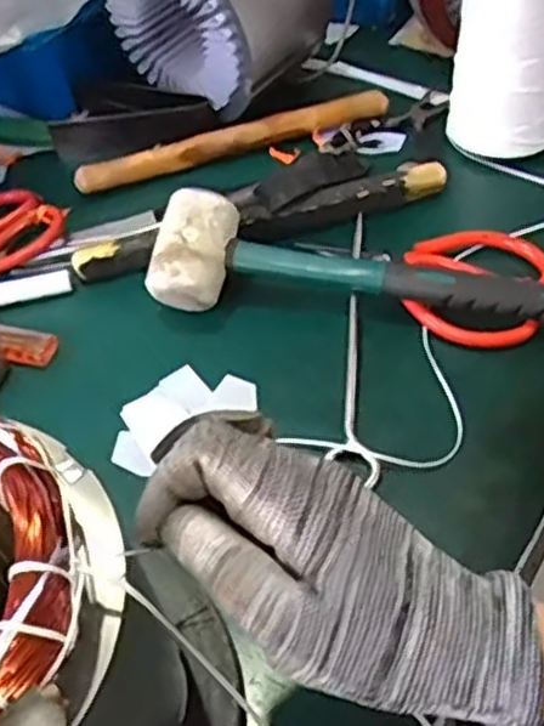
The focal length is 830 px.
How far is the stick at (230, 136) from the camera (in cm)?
65.2
